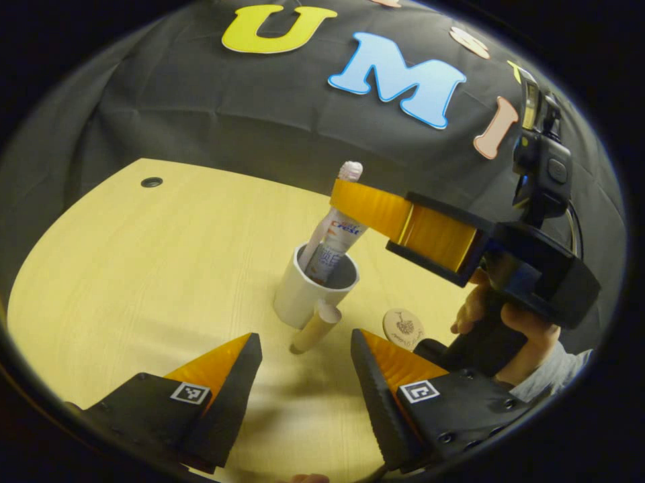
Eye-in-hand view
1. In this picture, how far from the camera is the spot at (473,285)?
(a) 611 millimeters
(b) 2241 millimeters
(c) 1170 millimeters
(a)
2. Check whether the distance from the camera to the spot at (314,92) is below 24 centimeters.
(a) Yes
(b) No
(b)
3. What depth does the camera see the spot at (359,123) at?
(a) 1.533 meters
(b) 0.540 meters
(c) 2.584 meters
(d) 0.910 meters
(b)
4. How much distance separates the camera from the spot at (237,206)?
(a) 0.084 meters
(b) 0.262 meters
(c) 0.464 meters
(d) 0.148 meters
(c)
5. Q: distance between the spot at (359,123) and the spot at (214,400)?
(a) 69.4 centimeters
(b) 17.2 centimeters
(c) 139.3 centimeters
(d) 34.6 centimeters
(a)
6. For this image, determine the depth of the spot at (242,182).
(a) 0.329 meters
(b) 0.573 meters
(b)
